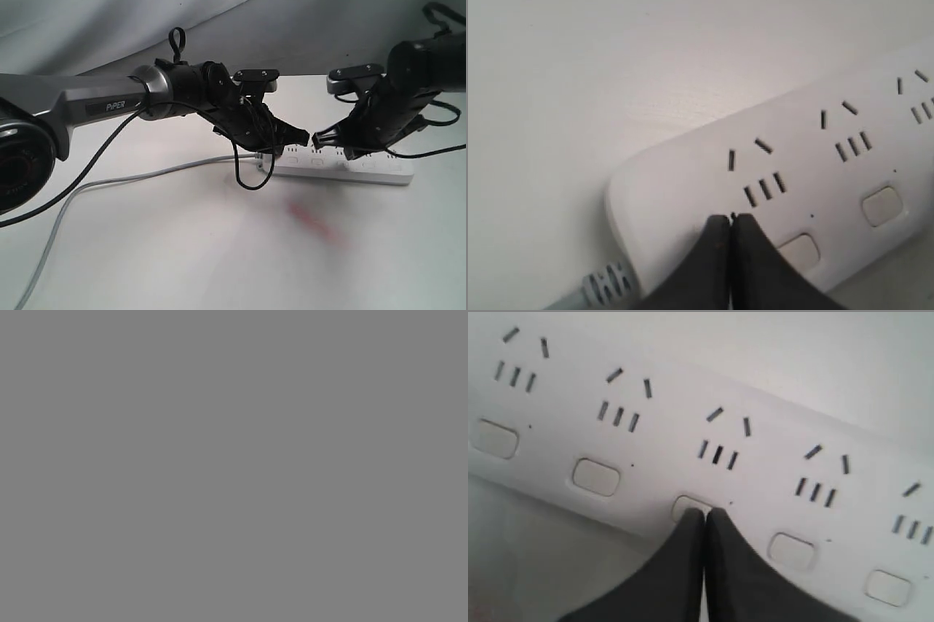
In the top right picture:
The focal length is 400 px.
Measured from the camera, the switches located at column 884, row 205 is 160 mm away.
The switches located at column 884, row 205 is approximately 12 mm in width.
